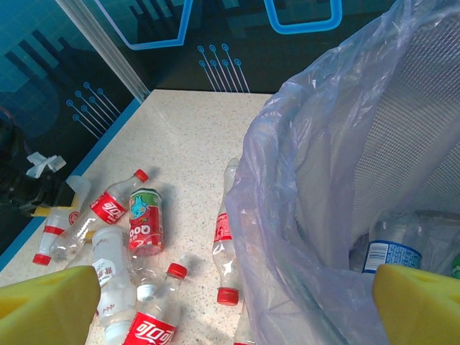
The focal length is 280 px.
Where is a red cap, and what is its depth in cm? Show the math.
Position in the image: (227, 296)
Edge pixels: (217, 296), (238, 296)
Apparent size = 238 - 217 = 21 px
Real size ≈ 2.9 cm
Depth = focal length × real size / apparent size = 280 × 2.9 / 21 = 38.7 cm
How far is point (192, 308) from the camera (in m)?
0.435
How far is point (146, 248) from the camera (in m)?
0.490
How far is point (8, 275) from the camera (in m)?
0.653
